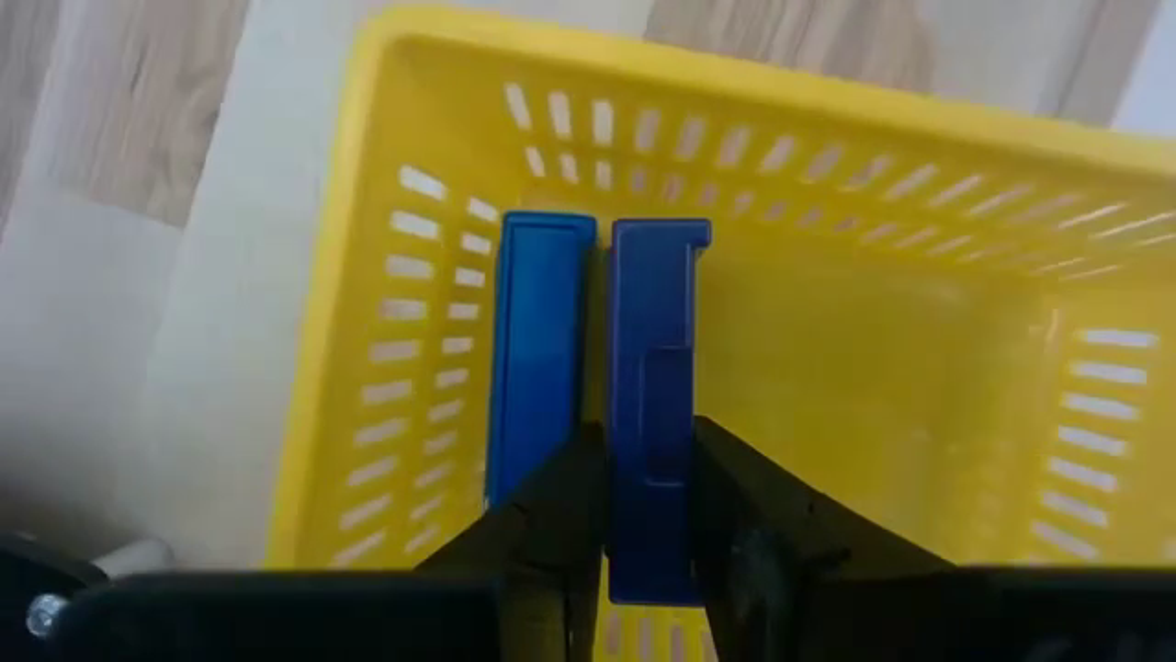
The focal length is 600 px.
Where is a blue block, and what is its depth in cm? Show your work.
Pixel: (658, 247)
Edge pixels: (649, 602), (661, 221)
Span in the image = sqrt((661 - 649)^2 + (602 - 221)^2) = 381 px
Real span ≈ 5.9 cm
Depth = focal length * real span / span in the image = 600 * 5.9 / 381 = 9.3 cm
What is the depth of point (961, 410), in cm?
13.4
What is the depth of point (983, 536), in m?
0.134
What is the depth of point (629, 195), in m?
0.122
